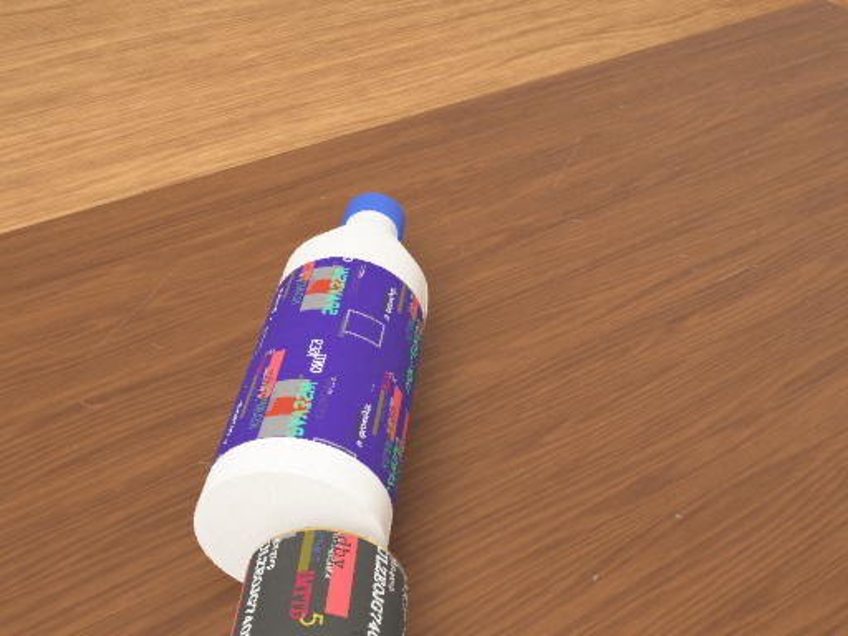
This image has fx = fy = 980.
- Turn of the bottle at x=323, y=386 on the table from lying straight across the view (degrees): 84
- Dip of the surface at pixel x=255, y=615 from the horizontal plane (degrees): 40
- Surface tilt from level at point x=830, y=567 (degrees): 0
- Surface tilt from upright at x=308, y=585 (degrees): 86
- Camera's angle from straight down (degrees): 51
